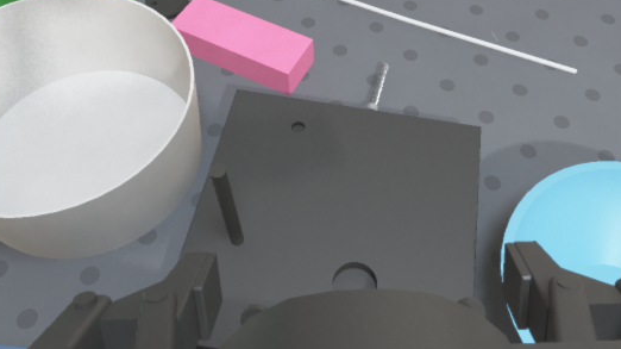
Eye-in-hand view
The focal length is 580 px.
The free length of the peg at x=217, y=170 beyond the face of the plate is 6.4 centimetres.
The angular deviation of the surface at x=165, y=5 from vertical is 90 degrees.
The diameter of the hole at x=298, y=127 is 0.7 centimetres.
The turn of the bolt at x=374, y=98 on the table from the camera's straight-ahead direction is 19 degrees.
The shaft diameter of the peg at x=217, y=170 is 0.6 centimetres.
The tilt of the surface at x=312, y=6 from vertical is 90 degrees.
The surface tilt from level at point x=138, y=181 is 86 degrees.
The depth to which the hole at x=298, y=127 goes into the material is 0.3 centimetres.
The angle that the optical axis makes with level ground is 60 degrees.
